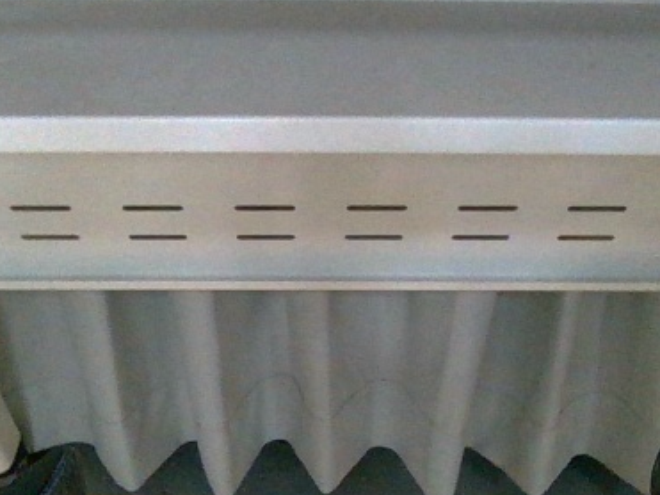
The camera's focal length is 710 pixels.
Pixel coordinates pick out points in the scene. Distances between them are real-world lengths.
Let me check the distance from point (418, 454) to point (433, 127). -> Close to 0.476 meters.
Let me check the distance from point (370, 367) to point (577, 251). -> Close to 0.236 meters.
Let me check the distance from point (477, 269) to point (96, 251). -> Close to 0.308 meters.
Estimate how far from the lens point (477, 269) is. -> Around 0.587 meters.
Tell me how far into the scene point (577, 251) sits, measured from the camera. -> It's roughly 0.588 meters from the lens.
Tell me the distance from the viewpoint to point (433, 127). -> It's 0.369 meters away.
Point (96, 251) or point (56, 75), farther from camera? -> Point (96, 251), by depth.
